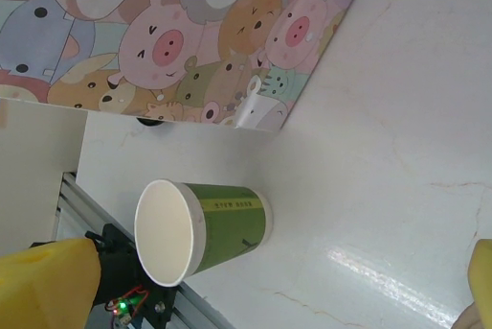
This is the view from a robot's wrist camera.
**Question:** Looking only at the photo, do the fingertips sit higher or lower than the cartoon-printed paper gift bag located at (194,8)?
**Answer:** lower

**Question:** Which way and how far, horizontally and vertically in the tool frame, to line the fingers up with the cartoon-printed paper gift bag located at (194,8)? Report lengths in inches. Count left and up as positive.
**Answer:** [2.2, 1.2]

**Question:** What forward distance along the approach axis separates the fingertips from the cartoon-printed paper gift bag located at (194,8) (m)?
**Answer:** 0.175

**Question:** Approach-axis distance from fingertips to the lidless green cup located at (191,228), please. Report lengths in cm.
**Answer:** 15.3

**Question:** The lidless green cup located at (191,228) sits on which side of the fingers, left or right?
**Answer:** left

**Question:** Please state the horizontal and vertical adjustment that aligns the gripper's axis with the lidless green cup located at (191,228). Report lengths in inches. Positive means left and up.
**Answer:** [2.7, -5.1]

